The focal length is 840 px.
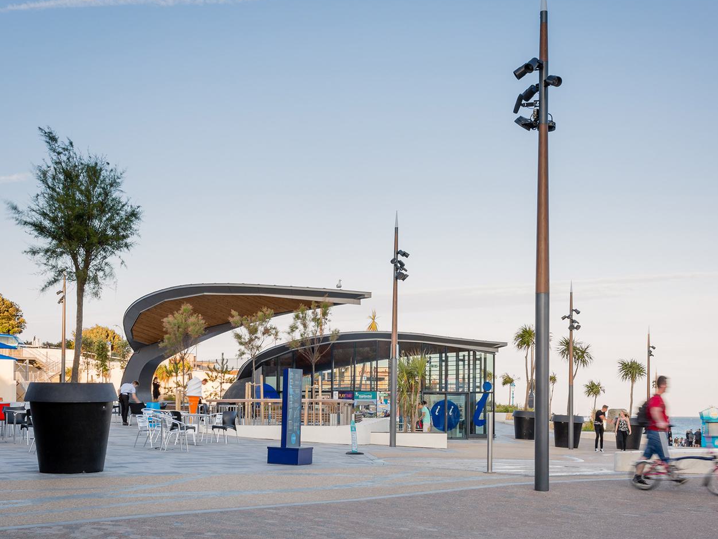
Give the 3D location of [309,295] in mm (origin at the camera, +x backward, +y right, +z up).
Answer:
(-41377, -2425, -1296)

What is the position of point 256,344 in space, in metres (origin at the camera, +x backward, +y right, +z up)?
(-39.94, -4.88, -3.55)

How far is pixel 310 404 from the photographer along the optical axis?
84.1 ft

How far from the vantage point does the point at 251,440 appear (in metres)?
22.9

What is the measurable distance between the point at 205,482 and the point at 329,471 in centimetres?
305

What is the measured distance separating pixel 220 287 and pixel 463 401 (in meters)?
13.9

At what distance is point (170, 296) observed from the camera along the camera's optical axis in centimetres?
4293

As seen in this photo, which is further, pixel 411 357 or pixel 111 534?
pixel 411 357

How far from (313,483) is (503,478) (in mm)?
3267

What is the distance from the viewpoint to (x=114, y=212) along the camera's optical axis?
2372 cm

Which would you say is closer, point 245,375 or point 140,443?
point 140,443

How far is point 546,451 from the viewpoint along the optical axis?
10926 mm

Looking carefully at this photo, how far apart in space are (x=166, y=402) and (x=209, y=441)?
699 inches

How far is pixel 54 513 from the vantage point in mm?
7736

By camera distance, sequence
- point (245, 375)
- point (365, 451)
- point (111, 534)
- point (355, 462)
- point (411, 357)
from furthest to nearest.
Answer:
point (245, 375), point (411, 357), point (365, 451), point (355, 462), point (111, 534)

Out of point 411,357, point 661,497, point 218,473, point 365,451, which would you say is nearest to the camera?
point 661,497

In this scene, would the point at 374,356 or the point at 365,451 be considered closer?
the point at 365,451

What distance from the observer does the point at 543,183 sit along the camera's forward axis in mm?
11600

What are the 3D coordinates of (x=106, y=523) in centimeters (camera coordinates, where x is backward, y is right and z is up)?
(-717, -214, -216)

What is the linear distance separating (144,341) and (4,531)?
163 ft

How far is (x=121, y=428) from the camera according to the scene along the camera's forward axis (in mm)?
24780

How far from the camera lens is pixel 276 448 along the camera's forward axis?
1488cm

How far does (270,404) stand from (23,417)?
30.2 feet
